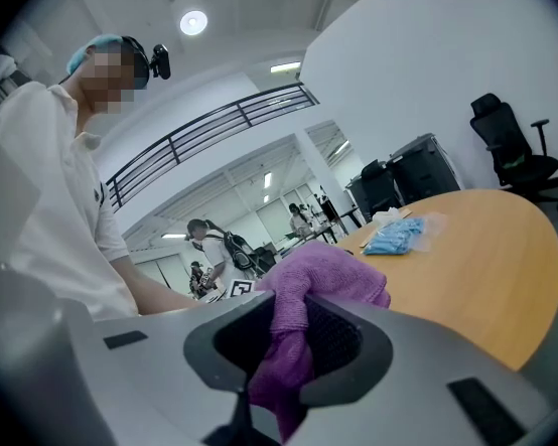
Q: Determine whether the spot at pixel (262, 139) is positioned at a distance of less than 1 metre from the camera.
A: no
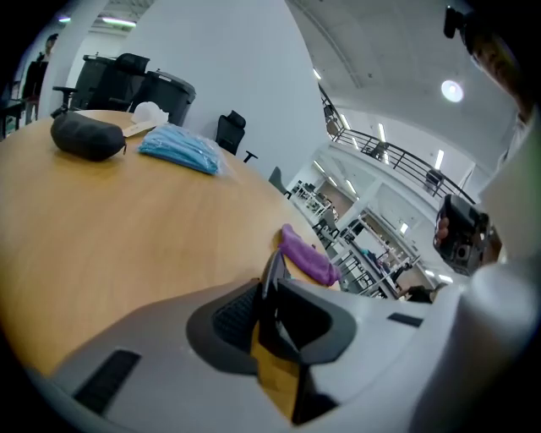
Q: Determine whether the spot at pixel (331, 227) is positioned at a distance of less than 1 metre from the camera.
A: no
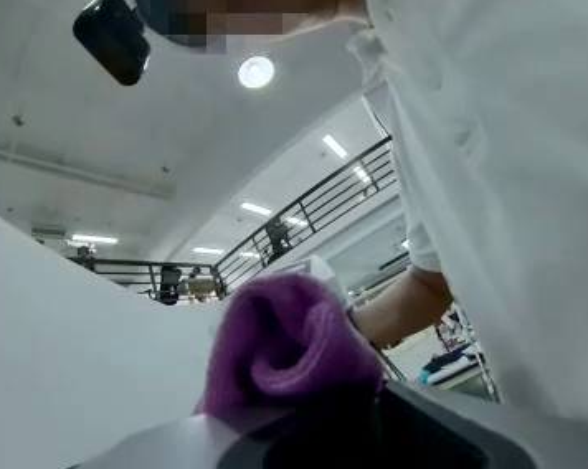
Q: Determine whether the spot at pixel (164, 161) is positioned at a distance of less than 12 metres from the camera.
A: yes
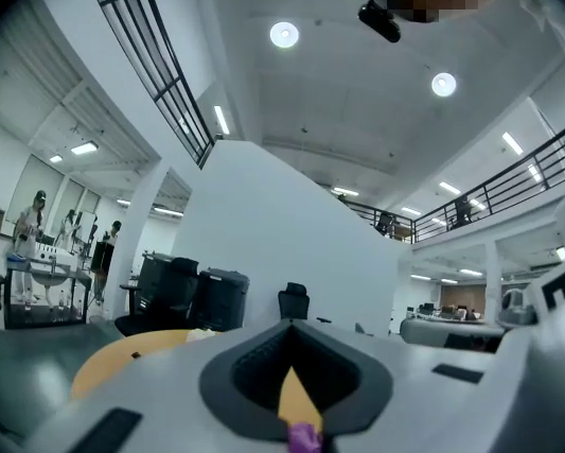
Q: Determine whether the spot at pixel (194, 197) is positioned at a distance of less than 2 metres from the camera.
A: no
